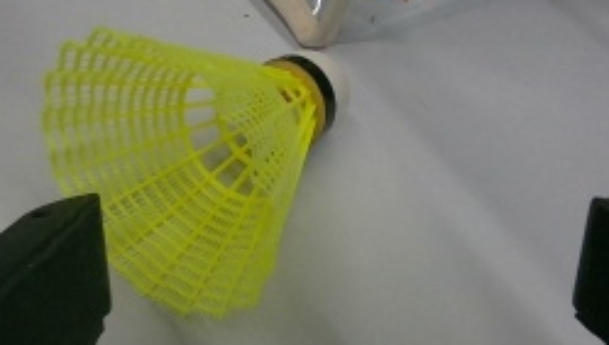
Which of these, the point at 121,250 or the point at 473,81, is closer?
the point at 121,250

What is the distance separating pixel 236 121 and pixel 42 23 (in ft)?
0.248

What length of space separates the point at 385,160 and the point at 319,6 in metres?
0.071

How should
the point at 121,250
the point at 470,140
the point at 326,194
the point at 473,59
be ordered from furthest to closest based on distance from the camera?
the point at 473,59, the point at 470,140, the point at 326,194, the point at 121,250

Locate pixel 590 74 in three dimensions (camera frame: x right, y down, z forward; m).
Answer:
(0.115, -0.039, 0.216)

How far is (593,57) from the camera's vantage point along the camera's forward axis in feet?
0.733

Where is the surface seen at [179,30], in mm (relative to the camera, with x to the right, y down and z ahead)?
(-43, -49, 183)

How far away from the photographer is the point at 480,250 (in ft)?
0.515

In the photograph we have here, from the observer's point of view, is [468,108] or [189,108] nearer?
[189,108]

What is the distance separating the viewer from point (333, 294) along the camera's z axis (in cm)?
13.9

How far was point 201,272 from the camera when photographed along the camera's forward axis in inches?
5.26

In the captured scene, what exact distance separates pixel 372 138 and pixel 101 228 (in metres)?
0.105

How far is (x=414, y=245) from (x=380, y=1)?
109 millimetres

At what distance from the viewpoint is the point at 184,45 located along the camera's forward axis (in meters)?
0.180

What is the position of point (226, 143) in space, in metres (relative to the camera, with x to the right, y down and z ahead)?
(-0.023, -0.009, 0.156)

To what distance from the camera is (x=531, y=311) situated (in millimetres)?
149

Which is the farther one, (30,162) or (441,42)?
(441,42)

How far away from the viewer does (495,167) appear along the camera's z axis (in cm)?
17.7

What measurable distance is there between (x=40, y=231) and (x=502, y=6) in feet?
0.704

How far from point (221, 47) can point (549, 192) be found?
0.120m

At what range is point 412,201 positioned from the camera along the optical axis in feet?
0.532

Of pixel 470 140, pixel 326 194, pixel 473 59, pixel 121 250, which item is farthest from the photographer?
pixel 473 59

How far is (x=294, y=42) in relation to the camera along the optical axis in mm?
191
